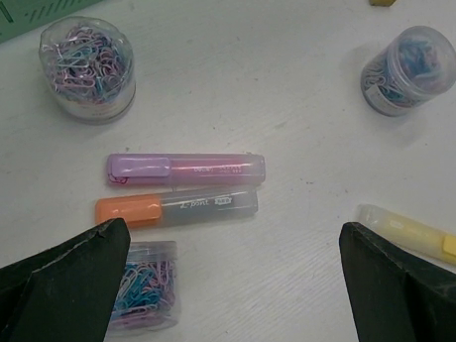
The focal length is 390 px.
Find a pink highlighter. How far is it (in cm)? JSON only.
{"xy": [131, 170], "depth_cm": 27.4}
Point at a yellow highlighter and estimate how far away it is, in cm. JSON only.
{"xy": [402, 231], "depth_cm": 32.3}
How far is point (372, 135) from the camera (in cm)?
34.6
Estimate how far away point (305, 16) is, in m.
0.349
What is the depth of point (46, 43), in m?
0.243
